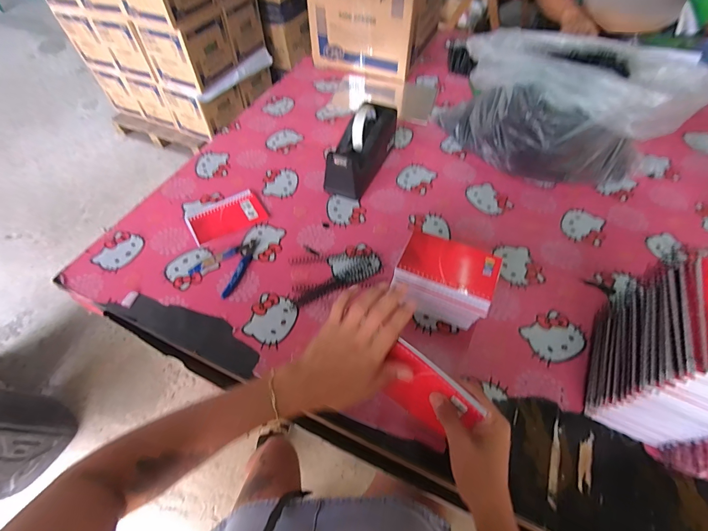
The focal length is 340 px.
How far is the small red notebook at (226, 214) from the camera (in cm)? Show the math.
Edge pixels: (190, 232), (262, 202)
Physical span parallel to the image plane ~ 14.1 cm
Span in the image = sqrt((262 - 190)**2 + (232 - 202)**2) = 78 px
Depth = focal length * physical span / span in the image = 340 * 14.1 / 78 = 61.5 cm
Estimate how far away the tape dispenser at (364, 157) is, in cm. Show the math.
Edge pixels: (387, 107), (333, 195)
Physical span parallel to the image plane ~ 20.1 cm
Span in the image = sqrt((387 - 333)**2 + (195 - 107)**2) = 103 px
Depth = focal length * physical span / span in the image = 340 * 20.1 / 103 = 66.3 cm
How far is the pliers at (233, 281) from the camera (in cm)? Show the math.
Edge pixels: (189, 275), (258, 243)
Physical span parallel to the image plane ~ 12.6 cm
Span in the image = sqrt((258 - 189)**2 + (275 - 243)**2) = 76 px
Depth = focal length * physical span / span in the image = 340 * 12.6 / 76 = 56.4 cm
